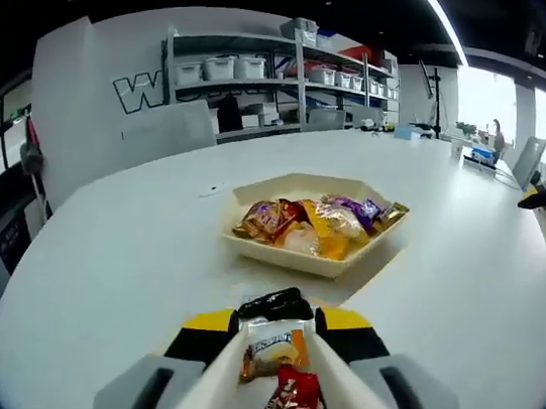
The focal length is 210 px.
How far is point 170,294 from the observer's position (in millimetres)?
164

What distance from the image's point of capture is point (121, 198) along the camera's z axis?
1.356ft

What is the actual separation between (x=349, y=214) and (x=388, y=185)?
22.7 cm

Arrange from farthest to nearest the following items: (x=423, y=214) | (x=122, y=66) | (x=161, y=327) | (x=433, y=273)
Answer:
(x=122, y=66), (x=423, y=214), (x=433, y=273), (x=161, y=327)

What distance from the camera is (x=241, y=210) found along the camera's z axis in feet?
0.93

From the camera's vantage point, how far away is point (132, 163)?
0.81 meters

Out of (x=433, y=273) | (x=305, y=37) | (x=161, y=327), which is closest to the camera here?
(x=161, y=327)

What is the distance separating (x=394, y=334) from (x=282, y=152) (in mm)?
630

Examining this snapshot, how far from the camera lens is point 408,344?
10.2 cm

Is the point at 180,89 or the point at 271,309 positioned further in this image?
the point at 180,89

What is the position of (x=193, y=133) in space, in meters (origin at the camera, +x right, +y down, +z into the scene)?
(-0.382, -0.346, 0.937)

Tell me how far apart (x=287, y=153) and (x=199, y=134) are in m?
0.52

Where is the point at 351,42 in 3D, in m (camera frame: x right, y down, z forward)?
(1.550, -3.278, 3.141)

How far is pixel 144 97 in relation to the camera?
74.40 inches

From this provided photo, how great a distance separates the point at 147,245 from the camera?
237mm

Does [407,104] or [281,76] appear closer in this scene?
[281,76]

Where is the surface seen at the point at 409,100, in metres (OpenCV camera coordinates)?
(3.407, -2.698, 4.101)

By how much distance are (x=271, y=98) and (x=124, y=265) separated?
10.008ft

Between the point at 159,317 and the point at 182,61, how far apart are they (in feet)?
8.83

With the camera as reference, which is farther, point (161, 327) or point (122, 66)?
point (122, 66)

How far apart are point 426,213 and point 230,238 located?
0.942 feet

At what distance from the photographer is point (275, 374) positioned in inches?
3.92

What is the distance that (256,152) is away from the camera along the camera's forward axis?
2.321 feet
